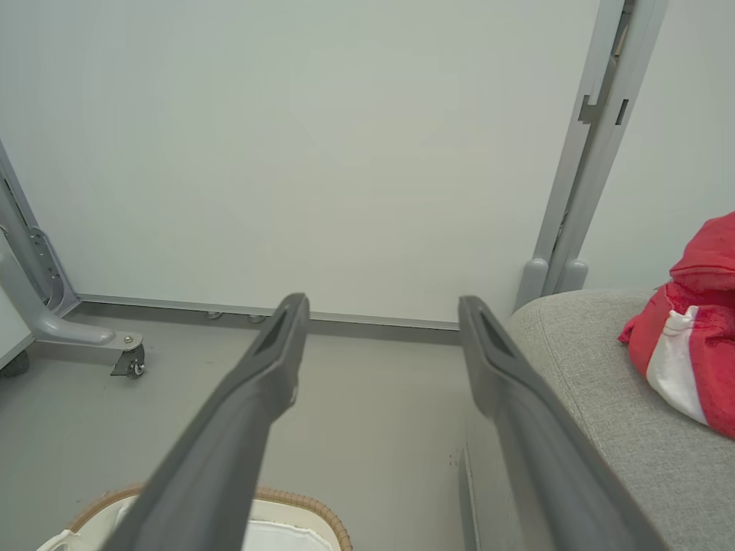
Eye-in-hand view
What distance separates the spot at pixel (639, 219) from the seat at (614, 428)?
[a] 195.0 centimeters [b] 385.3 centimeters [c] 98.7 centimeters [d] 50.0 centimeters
d
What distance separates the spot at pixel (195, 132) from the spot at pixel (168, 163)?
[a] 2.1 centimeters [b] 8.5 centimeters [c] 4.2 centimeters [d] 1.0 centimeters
b
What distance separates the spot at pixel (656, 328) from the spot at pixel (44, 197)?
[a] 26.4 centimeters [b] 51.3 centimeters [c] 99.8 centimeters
c
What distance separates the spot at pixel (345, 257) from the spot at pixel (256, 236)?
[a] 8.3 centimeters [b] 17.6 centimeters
b
